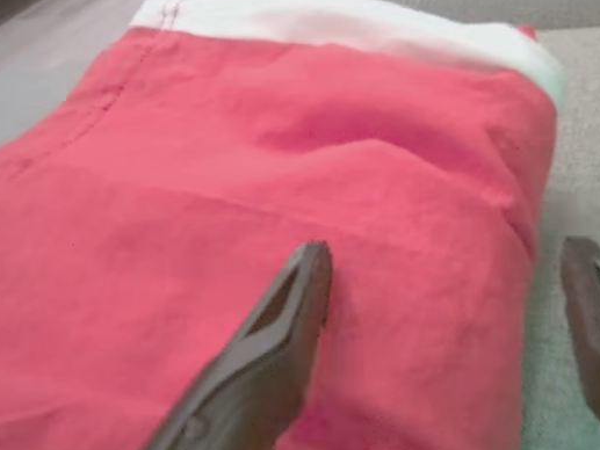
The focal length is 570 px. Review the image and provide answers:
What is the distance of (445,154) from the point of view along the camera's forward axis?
0.117 meters

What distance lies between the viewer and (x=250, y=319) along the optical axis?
92 millimetres

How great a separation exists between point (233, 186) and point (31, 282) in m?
0.046

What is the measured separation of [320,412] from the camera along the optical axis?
0.095 metres

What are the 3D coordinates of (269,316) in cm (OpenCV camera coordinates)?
(-0.4, 1.4, 9.3)

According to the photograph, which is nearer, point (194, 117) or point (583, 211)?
point (583, 211)

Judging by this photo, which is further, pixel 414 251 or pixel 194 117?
pixel 194 117

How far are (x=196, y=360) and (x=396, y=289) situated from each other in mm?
39

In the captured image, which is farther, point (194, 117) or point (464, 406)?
point (194, 117)

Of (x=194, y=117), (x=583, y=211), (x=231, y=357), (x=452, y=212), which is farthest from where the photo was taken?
(x=194, y=117)

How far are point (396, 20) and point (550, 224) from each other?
69mm

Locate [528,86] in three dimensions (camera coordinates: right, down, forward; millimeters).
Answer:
(52, -32, 123)

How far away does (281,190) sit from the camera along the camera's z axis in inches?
4.93

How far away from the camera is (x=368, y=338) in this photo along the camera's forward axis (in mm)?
97

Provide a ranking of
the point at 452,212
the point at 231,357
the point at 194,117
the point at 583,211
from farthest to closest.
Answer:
the point at 194,117
the point at 583,211
the point at 452,212
the point at 231,357

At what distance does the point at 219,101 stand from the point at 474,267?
0.095 metres

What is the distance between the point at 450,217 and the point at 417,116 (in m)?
0.028

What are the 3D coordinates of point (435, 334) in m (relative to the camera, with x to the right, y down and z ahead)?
(0.022, 0.019, 0.094)

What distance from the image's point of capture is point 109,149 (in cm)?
16.6

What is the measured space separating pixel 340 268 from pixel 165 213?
0.154 ft

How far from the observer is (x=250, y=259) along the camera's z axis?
0.120 meters

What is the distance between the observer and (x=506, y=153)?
0.376 feet

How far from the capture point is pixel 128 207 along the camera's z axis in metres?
0.142
